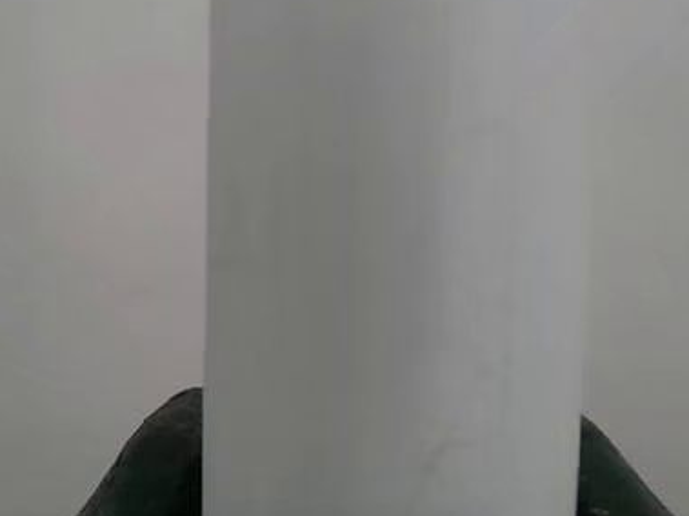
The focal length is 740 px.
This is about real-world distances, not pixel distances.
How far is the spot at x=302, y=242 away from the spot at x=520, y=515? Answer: Around 0.028 m.
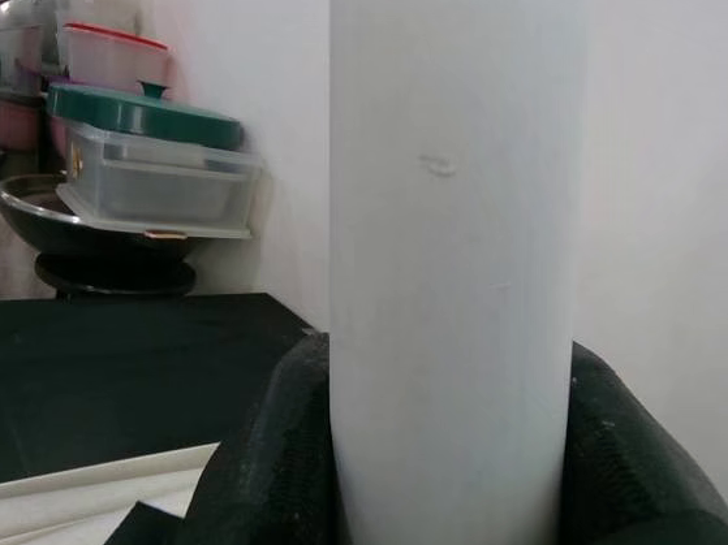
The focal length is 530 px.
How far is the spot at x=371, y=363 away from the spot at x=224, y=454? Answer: Around 0.020 m.
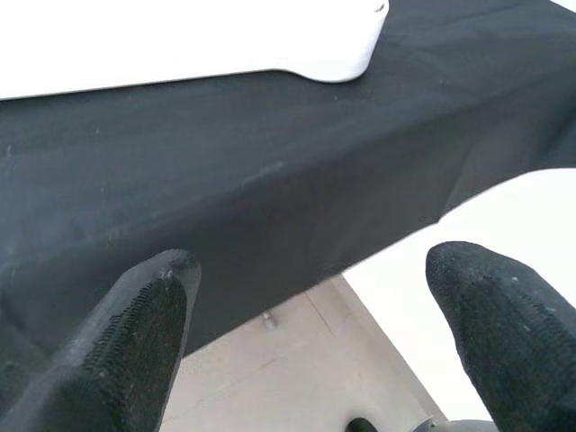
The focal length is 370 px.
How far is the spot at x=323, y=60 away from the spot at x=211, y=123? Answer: Around 0.085 m.
